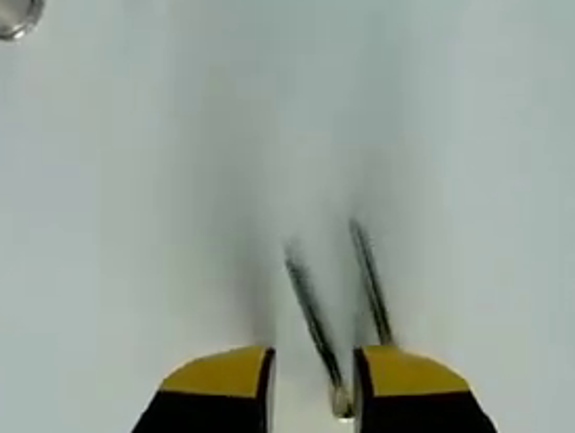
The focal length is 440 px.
depth to the spot at (90, 88) ... 0.145 meters.
camera depth of the spot at (195, 153) ... 0.140 meters.
viewer distance to the spot at (571, 281) ... 0.129 meters.
the spot at (172, 385) or the spot at (553, 174) nearer camera ... The spot at (172, 385).
